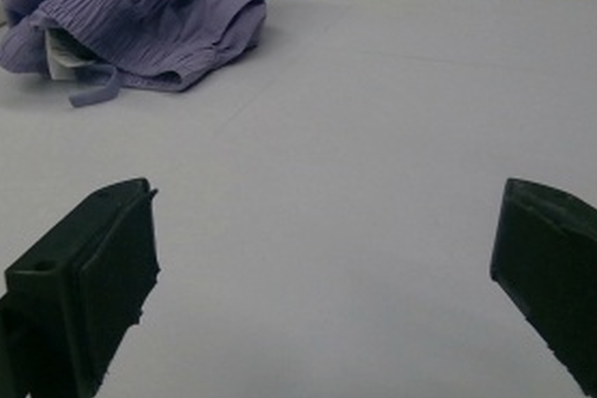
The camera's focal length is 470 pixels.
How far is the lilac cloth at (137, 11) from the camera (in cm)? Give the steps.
True size ~ 18.8 cm
Opposite edges: (7, 11), (265, 11)
Size in the image = 265 - 7 = 258 px
Distance from the camera = focal length * true size / size in the image = 470 * 18.8 / 258 = 34.2 cm
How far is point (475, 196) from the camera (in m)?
0.206
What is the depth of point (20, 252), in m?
0.207
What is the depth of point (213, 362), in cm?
15.7
